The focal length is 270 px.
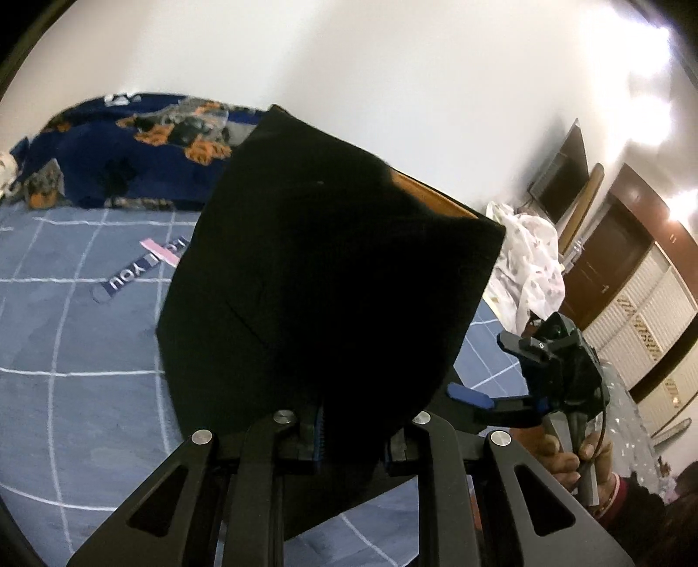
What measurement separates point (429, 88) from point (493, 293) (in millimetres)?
736

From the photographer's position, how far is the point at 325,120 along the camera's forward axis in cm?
56.3

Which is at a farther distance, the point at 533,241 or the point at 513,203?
the point at 513,203

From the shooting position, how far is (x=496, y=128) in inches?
31.41

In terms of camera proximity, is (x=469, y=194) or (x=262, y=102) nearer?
(x=262, y=102)

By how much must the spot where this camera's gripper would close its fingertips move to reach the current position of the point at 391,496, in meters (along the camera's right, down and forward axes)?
(0.040, 0.160, 0.074)

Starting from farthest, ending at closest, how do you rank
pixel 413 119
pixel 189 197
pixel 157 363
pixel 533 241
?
pixel 533 241 > pixel 413 119 > pixel 189 197 > pixel 157 363

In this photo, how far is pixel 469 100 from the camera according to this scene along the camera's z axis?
66.2cm

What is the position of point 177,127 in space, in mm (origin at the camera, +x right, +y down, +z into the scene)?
(-295, -288, 319)

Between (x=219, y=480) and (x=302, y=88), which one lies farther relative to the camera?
(x=302, y=88)

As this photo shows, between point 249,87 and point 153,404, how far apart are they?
598mm

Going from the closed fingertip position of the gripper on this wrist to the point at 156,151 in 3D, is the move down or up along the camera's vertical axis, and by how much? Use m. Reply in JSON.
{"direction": "up", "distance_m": 0.263}

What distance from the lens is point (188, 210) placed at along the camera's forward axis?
1.221ft

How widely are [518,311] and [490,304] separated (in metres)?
0.20

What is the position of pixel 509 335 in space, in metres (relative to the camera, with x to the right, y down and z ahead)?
(0.125, 0.031, 0.182)

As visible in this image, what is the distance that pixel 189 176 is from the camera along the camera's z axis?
34.4 cm

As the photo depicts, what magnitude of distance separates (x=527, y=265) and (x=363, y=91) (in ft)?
2.93

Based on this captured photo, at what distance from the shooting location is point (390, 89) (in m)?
0.56

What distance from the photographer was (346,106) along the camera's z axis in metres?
0.55

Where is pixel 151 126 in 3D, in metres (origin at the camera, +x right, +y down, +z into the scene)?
(-0.334, -0.284, 0.287)

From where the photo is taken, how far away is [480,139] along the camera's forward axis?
31.95 inches

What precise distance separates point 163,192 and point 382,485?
19.44 inches

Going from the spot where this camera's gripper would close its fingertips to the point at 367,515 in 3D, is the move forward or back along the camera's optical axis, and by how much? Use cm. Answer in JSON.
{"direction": "forward", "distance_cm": 5.0}

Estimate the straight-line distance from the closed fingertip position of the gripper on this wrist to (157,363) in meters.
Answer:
0.20

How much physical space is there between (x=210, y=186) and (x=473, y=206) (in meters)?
1.11

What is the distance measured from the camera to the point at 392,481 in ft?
0.72

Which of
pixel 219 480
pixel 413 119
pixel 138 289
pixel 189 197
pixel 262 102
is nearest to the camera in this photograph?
pixel 219 480
